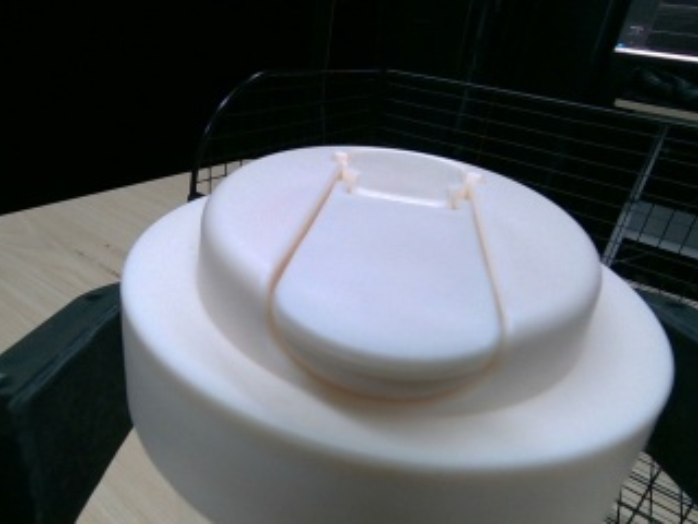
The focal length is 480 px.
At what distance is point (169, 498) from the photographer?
21.3cm

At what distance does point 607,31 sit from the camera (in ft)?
4.83

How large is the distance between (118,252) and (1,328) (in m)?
0.12

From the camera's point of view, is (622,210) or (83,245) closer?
(83,245)

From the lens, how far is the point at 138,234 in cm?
43.7

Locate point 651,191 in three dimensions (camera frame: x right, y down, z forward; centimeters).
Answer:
(109.8, -25.9, 177.7)

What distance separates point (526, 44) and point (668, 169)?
681 mm

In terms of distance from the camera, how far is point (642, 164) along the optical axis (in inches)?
66.67

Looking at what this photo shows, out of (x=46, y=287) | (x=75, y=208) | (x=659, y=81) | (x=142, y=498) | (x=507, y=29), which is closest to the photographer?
(x=142, y=498)

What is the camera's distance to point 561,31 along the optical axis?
4.865 feet

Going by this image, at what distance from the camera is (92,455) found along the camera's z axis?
71 millimetres

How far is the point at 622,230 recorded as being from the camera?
179.7 centimetres

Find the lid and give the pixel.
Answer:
[402, 287]

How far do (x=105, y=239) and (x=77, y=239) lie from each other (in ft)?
0.08

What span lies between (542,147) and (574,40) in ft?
1.10

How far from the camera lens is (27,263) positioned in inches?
14.49

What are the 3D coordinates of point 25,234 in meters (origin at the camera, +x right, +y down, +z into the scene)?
(-0.290, -0.025, 0.407)

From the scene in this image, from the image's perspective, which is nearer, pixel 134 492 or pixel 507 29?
pixel 134 492
